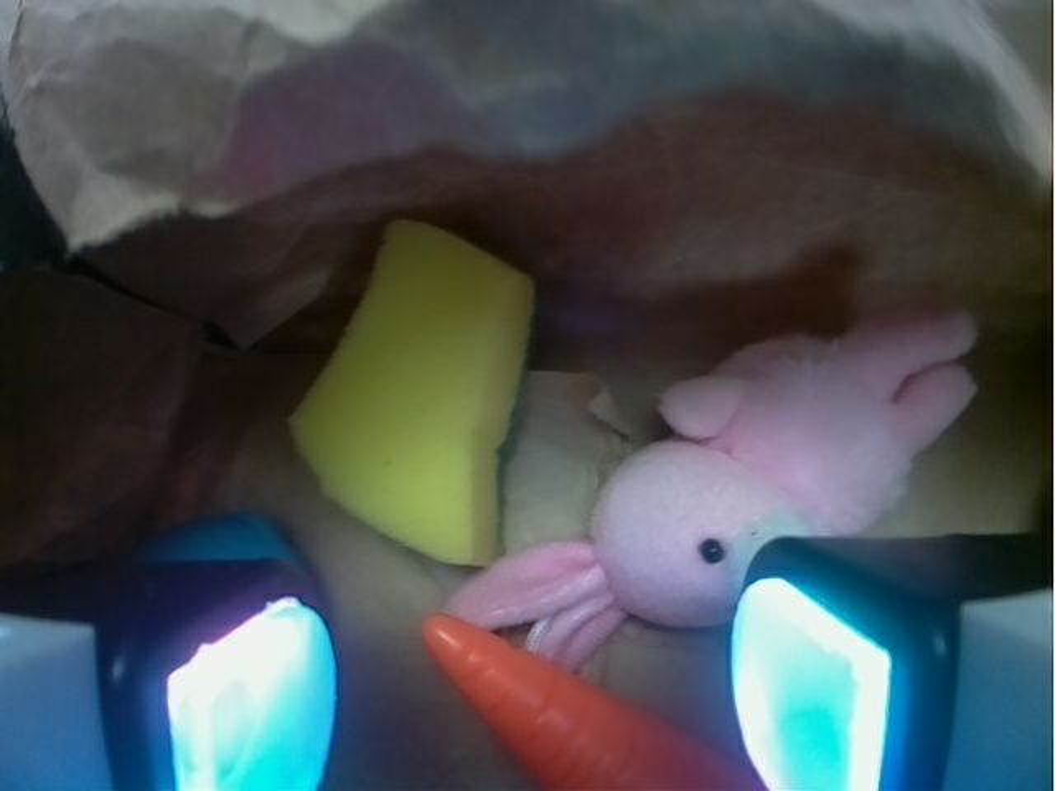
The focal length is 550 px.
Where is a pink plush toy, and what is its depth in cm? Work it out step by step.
Location: (800, 437)
Opposite edges: (515, 624), (972, 323)
Size in the image = √((972 − 515)² + (624 − 323)²) = 547 px
True size ≈ 10.1 cm
Depth = focal length × true size / size in the image = 550 × 10.1 / 547 = 10.2 cm
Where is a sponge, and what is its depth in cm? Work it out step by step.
Location: (401, 424)
Opposite edges: (373, 526), (506, 264)
Size in the image = √((506 − 373)² + (526 − 264)²) = 294 px
True size ≈ 5.4 cm
Depth = focal length × true size / size in the image = 550 × 5.4 / 294 = 10.1 cm
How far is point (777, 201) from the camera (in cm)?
10.8
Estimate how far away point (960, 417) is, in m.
0.121
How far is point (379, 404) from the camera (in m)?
0.097
